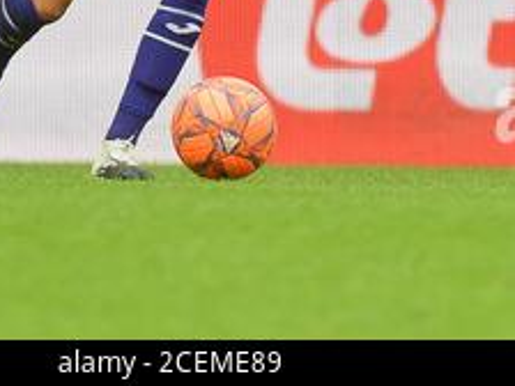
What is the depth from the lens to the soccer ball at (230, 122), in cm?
1564.8
